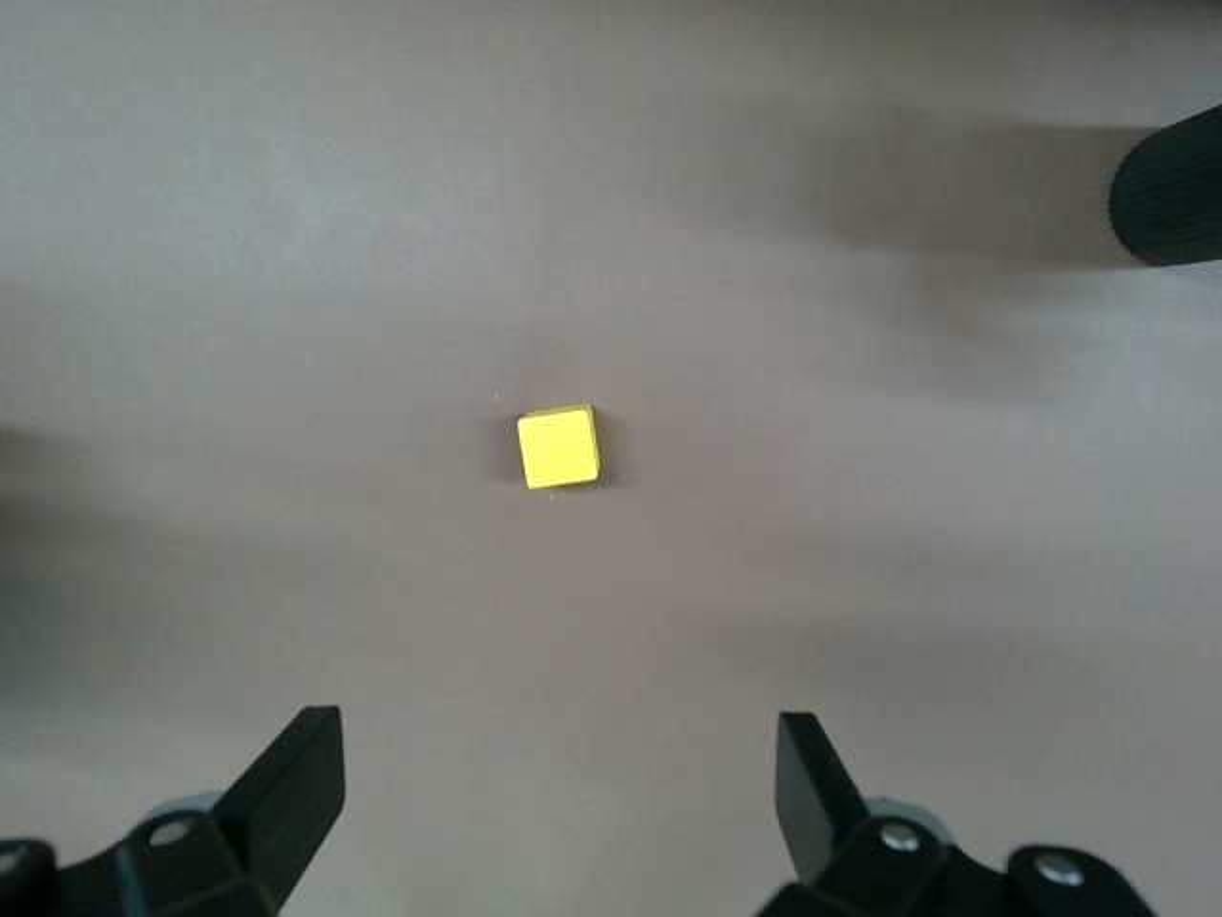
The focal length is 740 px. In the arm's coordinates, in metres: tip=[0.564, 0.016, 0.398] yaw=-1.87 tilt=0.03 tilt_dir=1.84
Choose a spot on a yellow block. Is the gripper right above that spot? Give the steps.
Yellow block: pixel (558, 438)
Where the gripper would land: (611, 469)
Error right in the image ≈ -0.034 m
Error up in the image ≈ 0.030 m
Image right, in the arm's axes = (cos(yaw), sin(yaw)) = (cos(-1.87), sin(-1.87)) = (-0.295, -0.956)
Image up, in the arm's axes = (-sin(yaw), cos(yaw)) = (0.956, -0.295)
Move = error right × image right + error up × image up = -0.034 × (-0.295, -0.956) + 0.030 × (0.956, -0.295) = (0.039, 0.024) m
Target = tip + move = (0.564, 0.016) + (0.039, 0.024) = (0.603, 0.040) m
Length of the move = √(0.039² + 0.024²) = 0.046 m
Lined up (within 0.02 m)? 0.046 ≥ 0.02, so no
